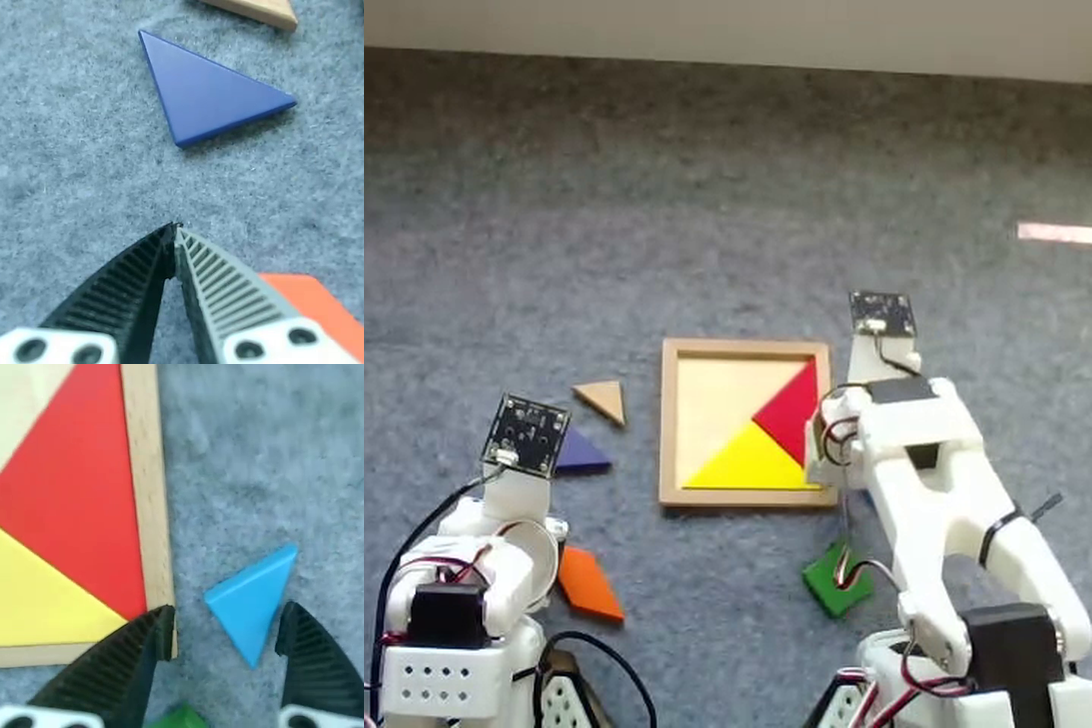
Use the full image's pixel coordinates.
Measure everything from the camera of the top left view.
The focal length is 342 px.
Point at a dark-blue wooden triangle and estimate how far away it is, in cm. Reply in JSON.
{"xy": [206, 102], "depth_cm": 12.4}
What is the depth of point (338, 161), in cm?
12.6
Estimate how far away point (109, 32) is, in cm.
14.0
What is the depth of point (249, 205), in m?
0.13
